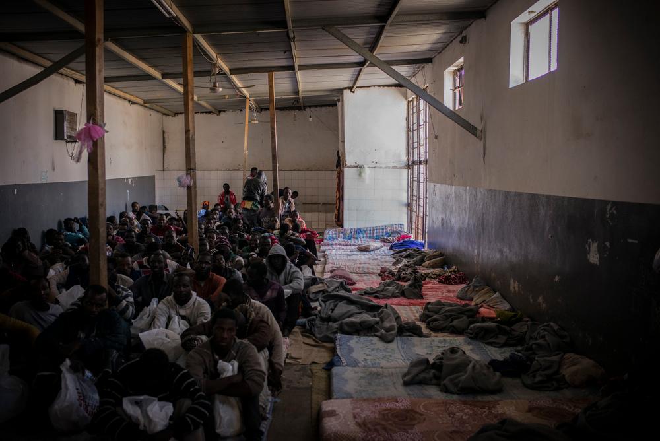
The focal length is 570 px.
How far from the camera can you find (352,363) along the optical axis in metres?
5.51

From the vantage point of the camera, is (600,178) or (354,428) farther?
(600,178)

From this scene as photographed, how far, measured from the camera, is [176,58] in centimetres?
996

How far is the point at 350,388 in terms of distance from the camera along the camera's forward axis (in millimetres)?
4914

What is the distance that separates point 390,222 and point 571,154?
9515 millimetres

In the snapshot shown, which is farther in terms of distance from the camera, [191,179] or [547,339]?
[191,179]

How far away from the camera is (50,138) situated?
35.2 ft

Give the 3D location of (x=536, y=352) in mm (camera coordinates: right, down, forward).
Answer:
(1956, 1251, 5406)

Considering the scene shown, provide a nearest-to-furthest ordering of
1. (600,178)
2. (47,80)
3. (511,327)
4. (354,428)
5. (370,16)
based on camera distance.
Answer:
(354,428)
(600,178)
(511,327)
(370,16)
(47,80)

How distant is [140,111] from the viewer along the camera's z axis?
1656 cm

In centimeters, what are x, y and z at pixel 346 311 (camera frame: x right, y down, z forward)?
(19, 109, 686)

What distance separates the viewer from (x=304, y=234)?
10.3 meters

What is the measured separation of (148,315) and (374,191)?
406 inches

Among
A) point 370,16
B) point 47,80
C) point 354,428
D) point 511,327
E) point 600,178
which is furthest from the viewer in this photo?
point 47,80

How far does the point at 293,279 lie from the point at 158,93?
9518 millimetres

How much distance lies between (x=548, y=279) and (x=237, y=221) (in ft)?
20.6

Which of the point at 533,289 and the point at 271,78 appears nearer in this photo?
the point at 533,289

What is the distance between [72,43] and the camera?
8.64 meters

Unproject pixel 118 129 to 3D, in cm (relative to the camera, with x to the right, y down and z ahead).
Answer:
(-540, -232, 1460)

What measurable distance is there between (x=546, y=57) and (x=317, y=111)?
42.6 feet

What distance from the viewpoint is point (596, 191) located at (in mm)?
4957

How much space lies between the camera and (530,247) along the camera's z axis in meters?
6.53

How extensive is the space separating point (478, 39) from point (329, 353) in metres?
5.14
